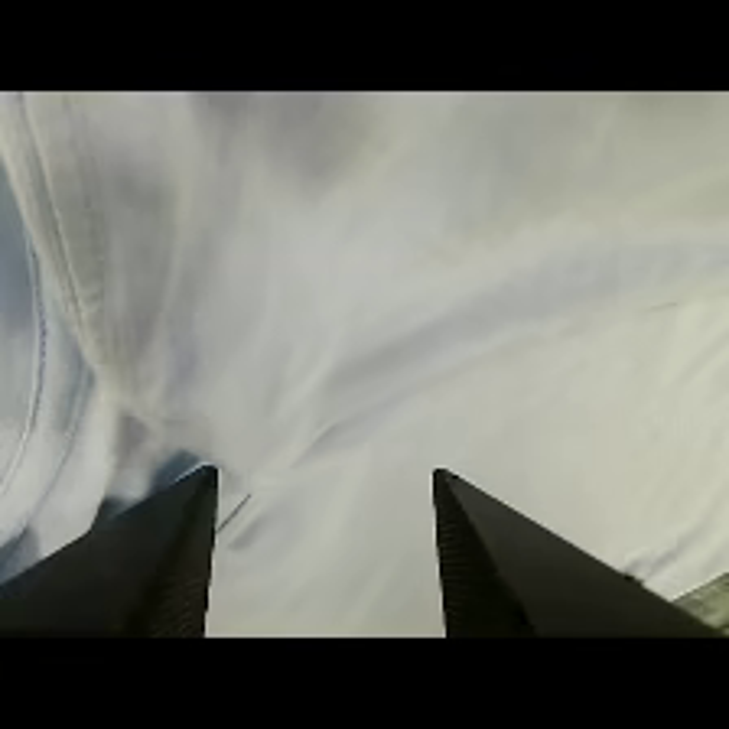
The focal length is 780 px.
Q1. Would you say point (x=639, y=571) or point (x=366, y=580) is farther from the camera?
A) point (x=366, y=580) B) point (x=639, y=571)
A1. B

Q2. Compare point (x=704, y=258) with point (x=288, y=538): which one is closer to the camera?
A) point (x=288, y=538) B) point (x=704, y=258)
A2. A

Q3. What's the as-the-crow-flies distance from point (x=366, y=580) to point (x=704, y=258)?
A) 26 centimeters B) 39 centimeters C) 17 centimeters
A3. C

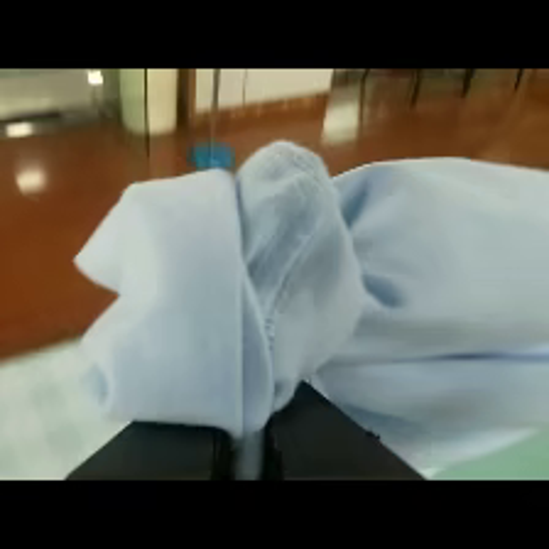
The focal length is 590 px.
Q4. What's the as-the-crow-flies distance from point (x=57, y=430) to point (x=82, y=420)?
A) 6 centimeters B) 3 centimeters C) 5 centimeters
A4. B

